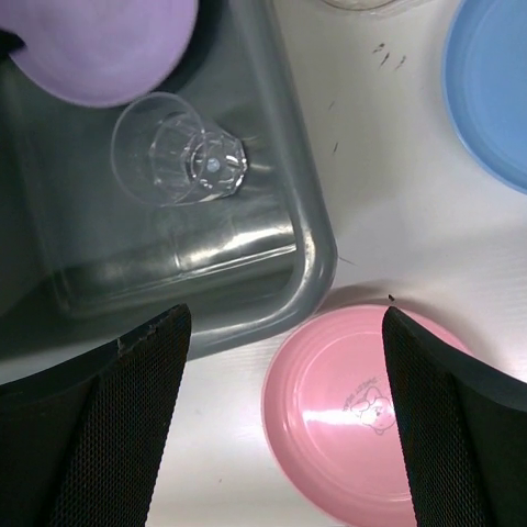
<question>Suppose a fan blew on the cup from the side that faces away from the centre of the picture. Which way would it get pushed, left or right?</question>
<answer>right</answer>
<question>Turning the camera which way, left or right, would fail to move the cup toward the centre of the frame?</question>
<answer>right</answer>
